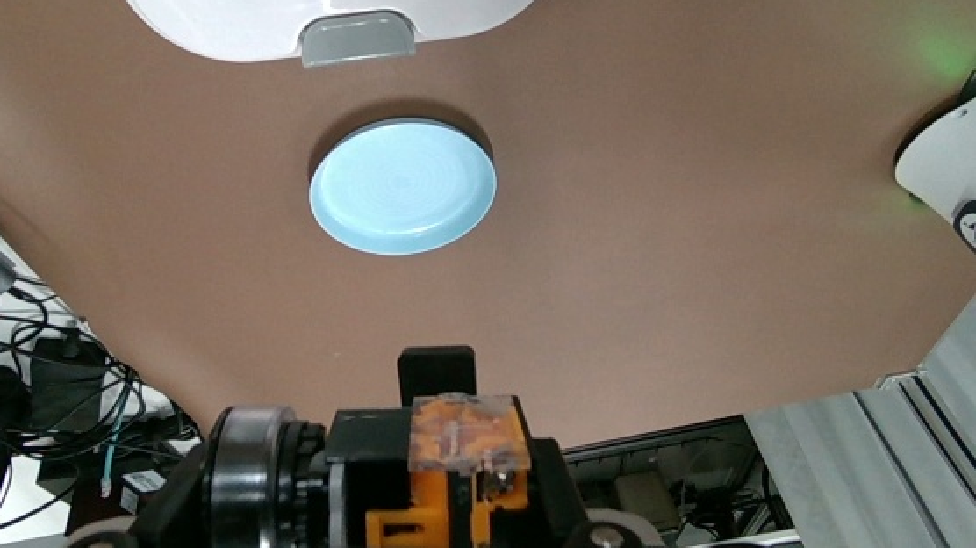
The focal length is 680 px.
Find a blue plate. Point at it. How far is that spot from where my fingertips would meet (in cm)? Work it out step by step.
Where the fingertips would meet: pixel (373, 464), depth ≈ 16.4 cm
Blue plate: pixel (408, 183), depth ≈ 69.1 cm
Ahead = object depth − fingertip depth = 69.1 − 16.4 = 52.7 cm
Right of the fingertips ≈ 0.1 cm
Down from the fingertips ≈ -9.4 cm
Distance = √(ahead² + right² + down²) = √(52.7² + 0.1² + (-9.4)²) = 53.5 cm
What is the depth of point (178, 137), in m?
0.621
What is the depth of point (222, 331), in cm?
85.6
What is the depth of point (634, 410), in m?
1.179
